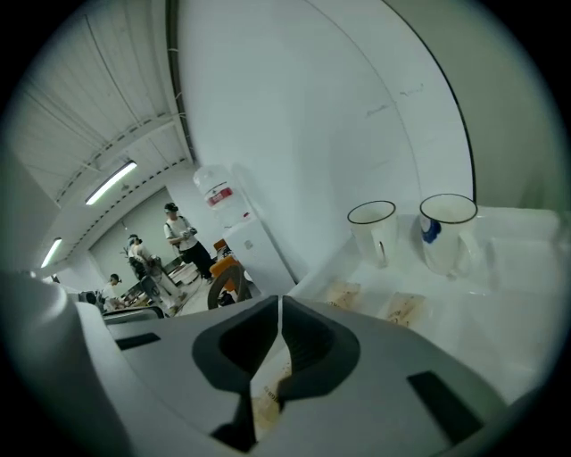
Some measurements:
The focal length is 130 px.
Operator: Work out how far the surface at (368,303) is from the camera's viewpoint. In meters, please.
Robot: approx. 0.159 meters
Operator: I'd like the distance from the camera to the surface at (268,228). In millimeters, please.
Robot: approx. 1017 millimeters
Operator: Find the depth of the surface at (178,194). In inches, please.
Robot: approx. 114.4 inches
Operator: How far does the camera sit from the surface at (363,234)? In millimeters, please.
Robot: approx. 183 millimeters
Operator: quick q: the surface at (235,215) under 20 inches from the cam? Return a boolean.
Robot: false
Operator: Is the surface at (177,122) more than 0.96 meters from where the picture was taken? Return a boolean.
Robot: true
